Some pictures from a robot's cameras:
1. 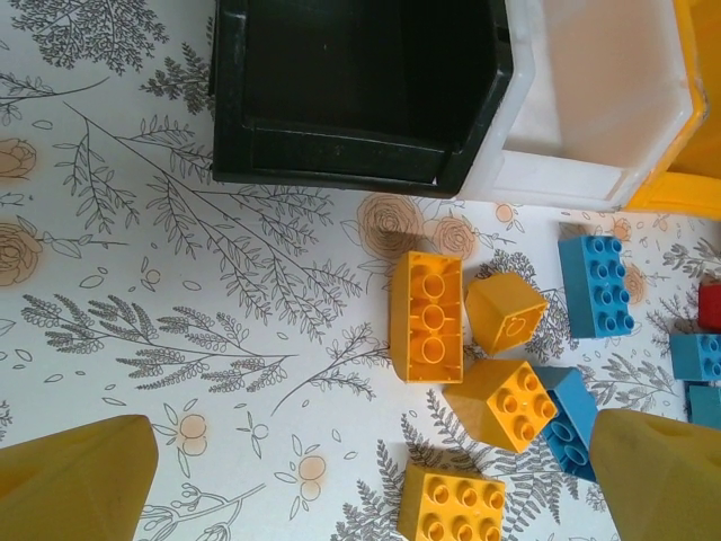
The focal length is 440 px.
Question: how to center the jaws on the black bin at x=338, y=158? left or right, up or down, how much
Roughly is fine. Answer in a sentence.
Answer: In the plane normal to the approach direction, the tool must move to align with the black bin at x=338, y=158 by 14 mm left and 32 mm up.

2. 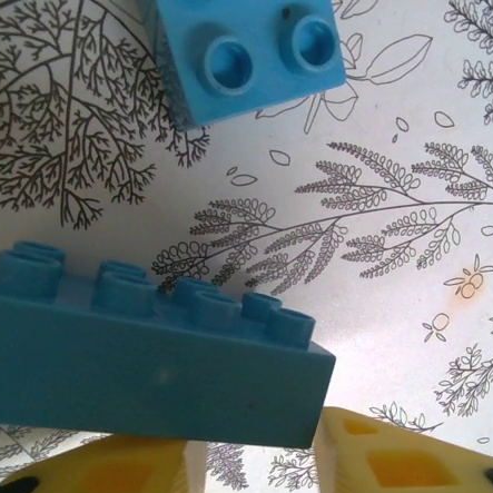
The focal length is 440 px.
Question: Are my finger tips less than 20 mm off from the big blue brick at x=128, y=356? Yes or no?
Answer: No

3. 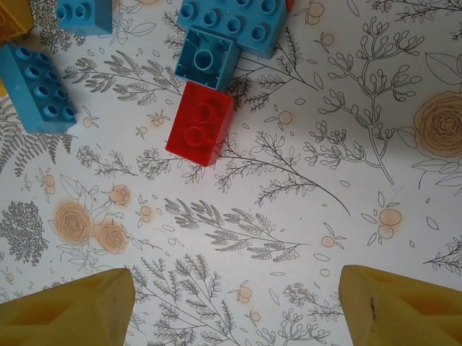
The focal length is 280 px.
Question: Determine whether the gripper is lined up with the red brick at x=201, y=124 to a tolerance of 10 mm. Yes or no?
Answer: No

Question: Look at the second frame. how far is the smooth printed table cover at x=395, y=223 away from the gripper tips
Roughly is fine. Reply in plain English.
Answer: Straight-line range from the fingertips to the smooth printed table cover at x=395, y=223: 63 mm.

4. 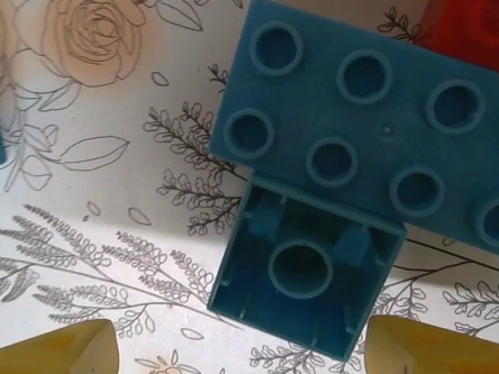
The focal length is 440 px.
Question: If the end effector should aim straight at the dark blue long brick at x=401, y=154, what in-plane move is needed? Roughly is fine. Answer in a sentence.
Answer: Relative to where the gripper currently aims, the dark blue long brick at x=401, y=154 lies 29 mm right and 41 mm up.

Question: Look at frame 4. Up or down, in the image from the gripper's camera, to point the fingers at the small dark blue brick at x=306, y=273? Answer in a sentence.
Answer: Pointing the TCP at the small dark blue brick at x=306, y=273 means moving it in the image up.

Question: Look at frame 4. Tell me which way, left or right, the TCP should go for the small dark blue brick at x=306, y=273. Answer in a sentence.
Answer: Aligning the TCP with the small dark blue brick at x=306, y=273 requires a shift to the right.

